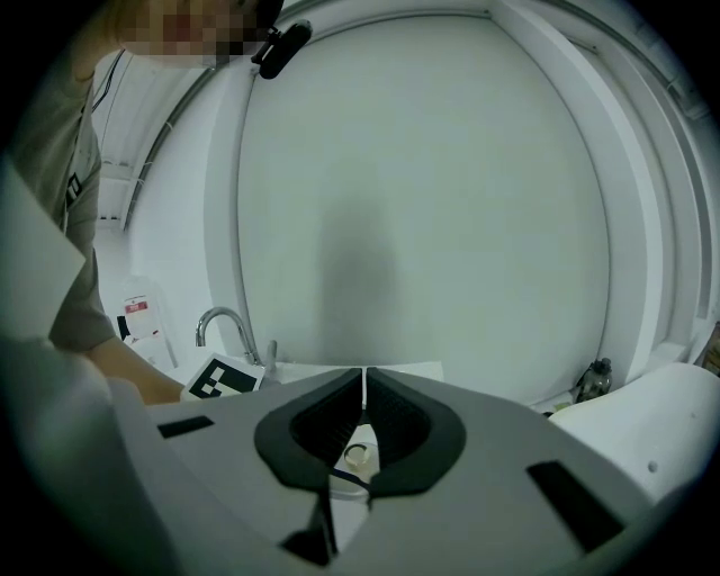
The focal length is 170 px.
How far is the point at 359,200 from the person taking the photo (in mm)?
475

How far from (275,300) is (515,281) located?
2.677ft

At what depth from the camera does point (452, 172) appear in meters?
0.41

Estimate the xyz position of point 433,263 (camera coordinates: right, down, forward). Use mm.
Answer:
(202, -66, 459)

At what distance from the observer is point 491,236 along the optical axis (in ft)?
1.34

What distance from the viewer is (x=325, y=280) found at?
536 mm

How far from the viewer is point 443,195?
42.2cm

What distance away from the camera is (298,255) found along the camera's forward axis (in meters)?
0.55

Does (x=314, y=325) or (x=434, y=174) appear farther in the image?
(x=314, y=325)

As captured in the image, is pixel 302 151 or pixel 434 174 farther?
pixel 302 151

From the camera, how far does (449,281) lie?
0.46 metres

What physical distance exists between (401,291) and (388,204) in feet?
0.85

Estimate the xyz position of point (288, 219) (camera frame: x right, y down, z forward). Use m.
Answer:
(-0.255, -0.232, 0.538)

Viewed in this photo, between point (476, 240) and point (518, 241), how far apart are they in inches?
5.55

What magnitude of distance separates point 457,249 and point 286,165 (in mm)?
646

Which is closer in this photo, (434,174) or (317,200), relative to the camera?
(434,174)

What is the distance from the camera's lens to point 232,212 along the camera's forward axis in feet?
1.92

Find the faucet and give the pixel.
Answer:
(226, 311)
